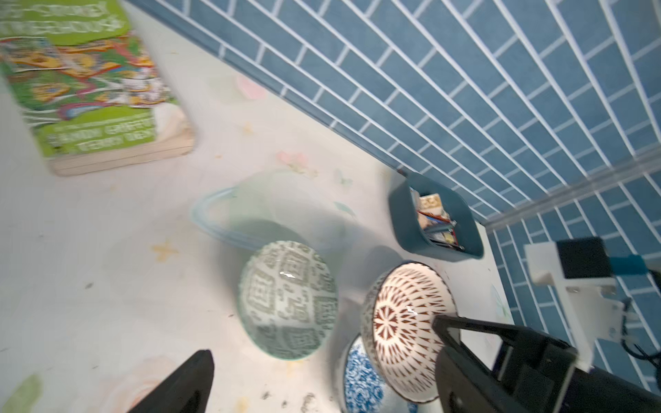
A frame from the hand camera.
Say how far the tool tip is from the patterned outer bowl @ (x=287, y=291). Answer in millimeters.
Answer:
About 183 millimeters.
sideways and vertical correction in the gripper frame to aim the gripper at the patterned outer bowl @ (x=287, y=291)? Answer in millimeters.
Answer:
Left 41 millimeters, then down 104 millimeters.
